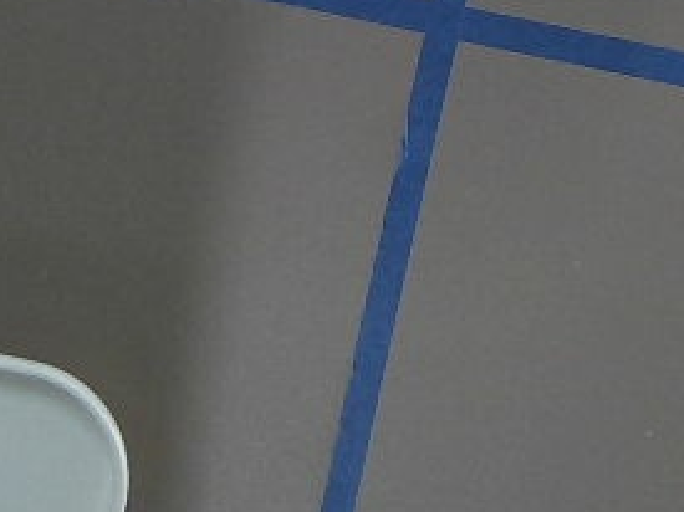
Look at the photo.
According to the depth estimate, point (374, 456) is 359 mm from the camera.
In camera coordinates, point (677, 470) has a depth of 360 mm.
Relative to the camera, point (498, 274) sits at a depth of 349 mm.
